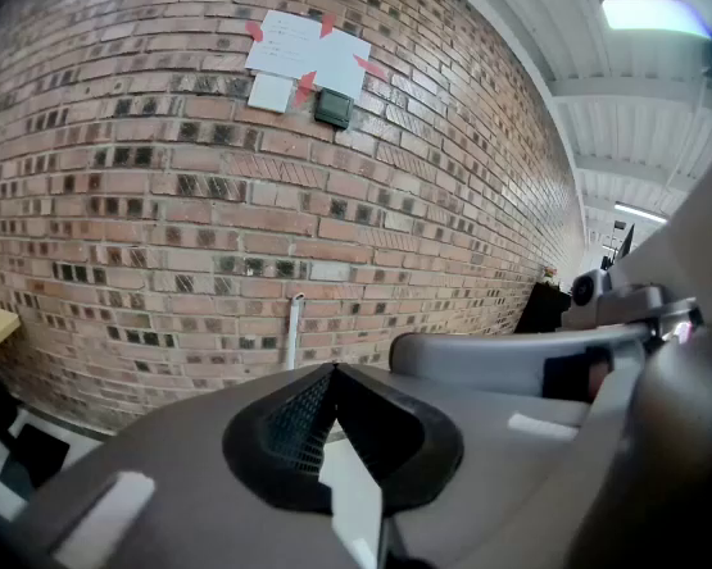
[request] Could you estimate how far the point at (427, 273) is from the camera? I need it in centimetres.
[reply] About 74.6 centimetres from the camera.
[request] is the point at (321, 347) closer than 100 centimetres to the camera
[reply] yes
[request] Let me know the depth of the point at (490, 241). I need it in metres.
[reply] It's 0.903 metres away.
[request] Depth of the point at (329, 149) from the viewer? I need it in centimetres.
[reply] The point at (329, 149) sits about 41.9 centimetres away.
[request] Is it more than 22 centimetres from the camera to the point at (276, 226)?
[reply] yes
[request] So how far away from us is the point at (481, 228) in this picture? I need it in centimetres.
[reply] Estimated at 82.3 centimetres.
